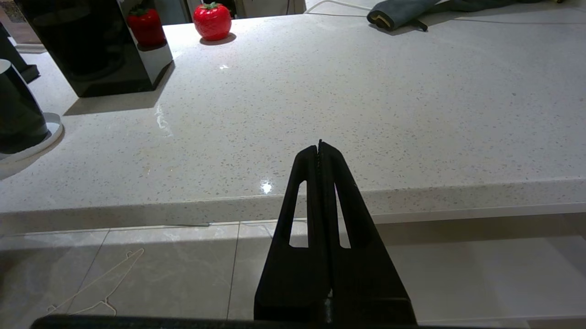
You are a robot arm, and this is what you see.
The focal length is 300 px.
Prompt: ok so the surface at column 269, row 82 and the surface at column 390, row 122, which one is further away from the camera in this shot
Response: the surface at column 269, row 82

Prompt: For this image, determine the depth of the surface at column 559, row 300. Don't use digits.
Response: sixty-nine centimetres

Prompt: What distance separates the surface at column 237, row 106 from the camera? Don't use digits.
Response: forty-three centimetres

Prompt: Looking at this photo, is the surface at column 322, row 46 or the surface at column 406, row 88 farther from where the picture was taken?
Response: the surface at column 322, row 46

Prompt: Estimate how far from the lens the surface at column 509, row 117 is. Don't use digits.
Response: thirty-eight centimetres

Prompt: distance from the surface at column 269, row 82 to the surface at column 509, row 117? Don't use digits.
Response: thirty-four centimetres

